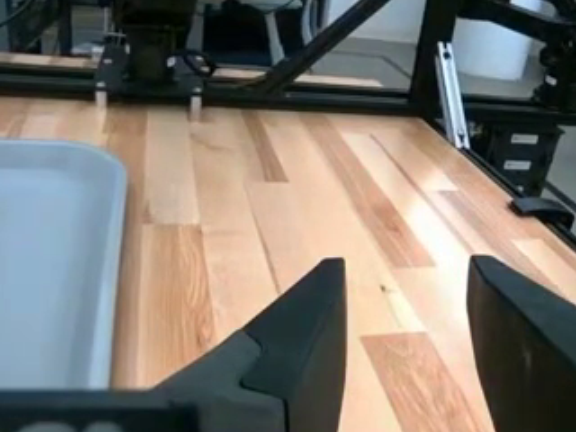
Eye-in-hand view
<question>Does the end effector need a leftward or rightward shift to align with the tray located at <18, 294>?</question>
<answer>left</answer>
<question>Gripper-frame vertical error to the tray located at <18, 294> (cm)? Positive means up.</question>
<answer>-12.9</answer>
<question>How far in front of the end effector tip, along its axis, is the tray located at <18, 294> (cm)?</question>
<answer>21.0</answer>
